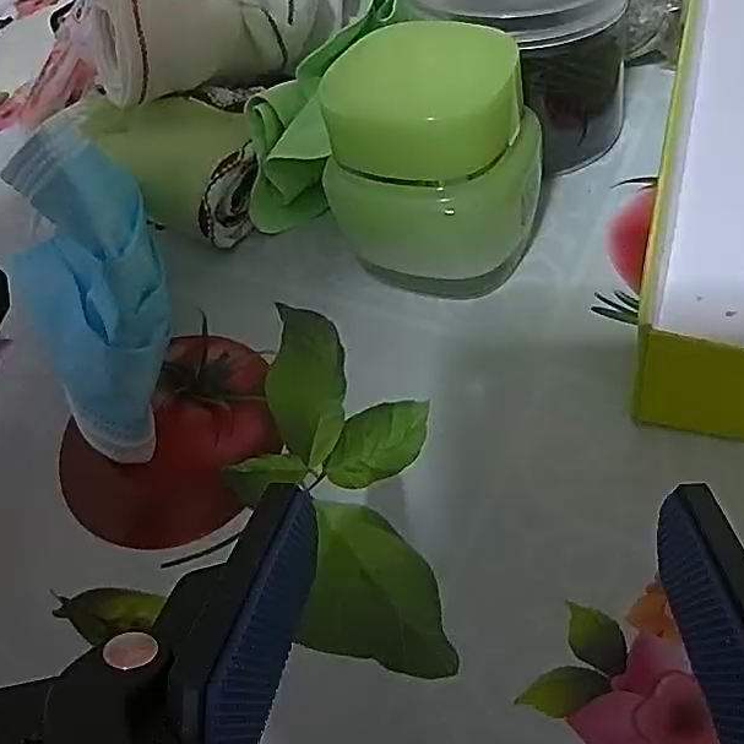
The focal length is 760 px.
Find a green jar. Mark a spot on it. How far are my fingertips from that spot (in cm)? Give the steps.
Where the fingertips would meet: pixel (487, 519), depth ≈ 12.9 cm
Green jar: pixel (434, 139), depth ≈ 16.6 cm
Ahead = object depth - fingertip depth = 16.6 - 12.9 = 3.7 cm
Right of the fingertips ≈ -1.1 cm
Down from the fingertips ≈ -7.5 cm
Straight-line distance = √(ahead² + right² + down²) = √(3.7² + (-1.1)² + (-7.5)²) = 8.4 cm
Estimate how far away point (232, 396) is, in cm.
19.0
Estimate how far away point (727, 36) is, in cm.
28.3
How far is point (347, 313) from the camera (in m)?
0.206
